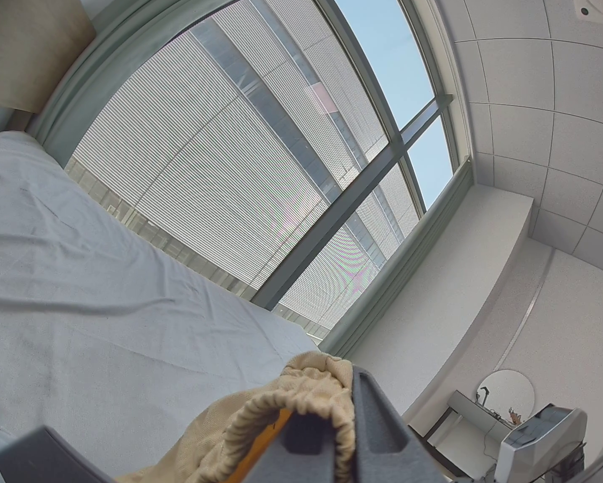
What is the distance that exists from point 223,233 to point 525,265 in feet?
10.625

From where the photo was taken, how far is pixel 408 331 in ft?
5.664

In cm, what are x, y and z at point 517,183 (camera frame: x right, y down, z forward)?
(234.2, -70.7, 164.7)

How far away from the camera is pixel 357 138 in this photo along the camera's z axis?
1487mm

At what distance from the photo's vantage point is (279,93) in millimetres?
1126

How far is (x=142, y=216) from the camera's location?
3.221ft

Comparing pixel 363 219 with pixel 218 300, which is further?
pixel 363 219

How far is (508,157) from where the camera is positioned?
1.552 metres

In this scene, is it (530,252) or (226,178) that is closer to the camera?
(226,178)

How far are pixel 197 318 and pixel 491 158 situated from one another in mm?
2907

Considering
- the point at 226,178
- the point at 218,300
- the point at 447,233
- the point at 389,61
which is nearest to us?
the point at 218,300

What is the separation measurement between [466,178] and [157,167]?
2879 millimetres

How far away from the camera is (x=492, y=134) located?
1.555 meters

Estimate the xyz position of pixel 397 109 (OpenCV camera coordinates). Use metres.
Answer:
(0.780, -1.150, 1.582)

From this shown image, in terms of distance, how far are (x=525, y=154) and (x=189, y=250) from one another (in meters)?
2.923

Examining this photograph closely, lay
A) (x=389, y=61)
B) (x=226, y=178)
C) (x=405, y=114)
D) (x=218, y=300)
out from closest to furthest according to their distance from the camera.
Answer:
(x=218, y=300) → (x=226, y=178) → (x=389, y=61) → (x=405, y=114)

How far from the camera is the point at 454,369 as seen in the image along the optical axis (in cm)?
174.7

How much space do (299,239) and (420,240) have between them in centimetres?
120.5

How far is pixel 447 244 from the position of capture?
199.6 centimetres

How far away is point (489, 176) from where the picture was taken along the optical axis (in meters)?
1.934

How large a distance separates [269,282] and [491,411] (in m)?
2.519

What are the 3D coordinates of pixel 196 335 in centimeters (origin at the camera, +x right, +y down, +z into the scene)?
(-33.8, 28.4, 62.3)
